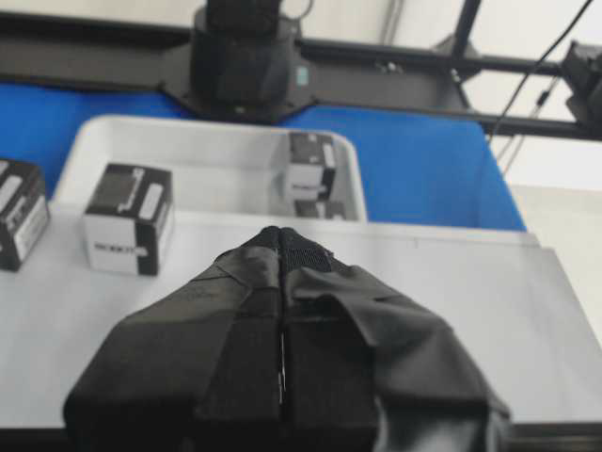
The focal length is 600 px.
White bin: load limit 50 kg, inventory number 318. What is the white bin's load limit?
50 kg

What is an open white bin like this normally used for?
It is normally used for holding or sorting items.

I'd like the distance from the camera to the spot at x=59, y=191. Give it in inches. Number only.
21.2

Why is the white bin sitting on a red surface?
The surface behind it is blue, not red.

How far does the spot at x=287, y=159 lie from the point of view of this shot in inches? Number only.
24.1

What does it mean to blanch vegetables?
Boil them briefly, then cool them in ice water.

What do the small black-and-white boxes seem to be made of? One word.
Cardboard

